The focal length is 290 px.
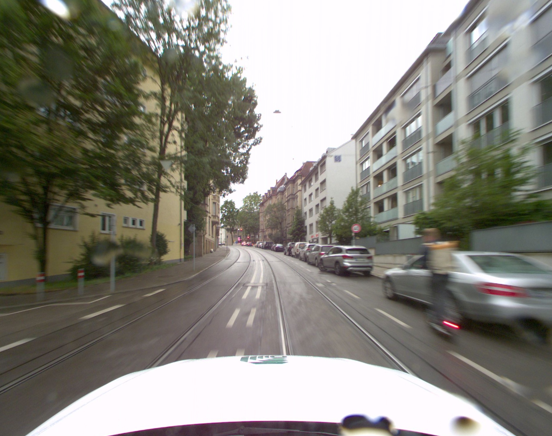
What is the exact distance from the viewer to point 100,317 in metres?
6.19

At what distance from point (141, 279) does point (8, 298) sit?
491 cm

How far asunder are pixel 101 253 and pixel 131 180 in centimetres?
418

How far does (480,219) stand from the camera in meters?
12.2

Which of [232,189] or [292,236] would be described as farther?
[292,236]

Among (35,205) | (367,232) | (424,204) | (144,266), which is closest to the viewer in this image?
(35,205)

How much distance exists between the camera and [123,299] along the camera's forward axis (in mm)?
8530

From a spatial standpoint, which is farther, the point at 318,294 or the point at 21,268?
the point at 21,268

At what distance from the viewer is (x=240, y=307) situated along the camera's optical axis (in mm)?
7042

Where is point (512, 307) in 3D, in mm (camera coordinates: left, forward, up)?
(-3785, 4709, -1435)

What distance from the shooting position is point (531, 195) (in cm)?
1219

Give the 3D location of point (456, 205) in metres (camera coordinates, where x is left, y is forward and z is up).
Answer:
(-7.04, 11.78, 0.43)

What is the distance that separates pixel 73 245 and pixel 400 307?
669 inches

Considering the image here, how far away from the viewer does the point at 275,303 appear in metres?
7.42

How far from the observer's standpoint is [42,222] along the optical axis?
14649 mm

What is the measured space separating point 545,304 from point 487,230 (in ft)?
22.9

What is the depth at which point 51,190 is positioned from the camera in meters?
12.6

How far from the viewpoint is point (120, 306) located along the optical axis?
7195mm

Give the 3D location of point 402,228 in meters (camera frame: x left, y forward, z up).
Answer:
(-8.97, 21.05, -0.79)

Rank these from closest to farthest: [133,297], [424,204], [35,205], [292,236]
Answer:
[133,297] → [35,205] → [424,204] → [292,236]

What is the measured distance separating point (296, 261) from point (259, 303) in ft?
61.9

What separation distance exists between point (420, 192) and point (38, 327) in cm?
2515

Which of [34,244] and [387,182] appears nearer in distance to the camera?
[34,244]
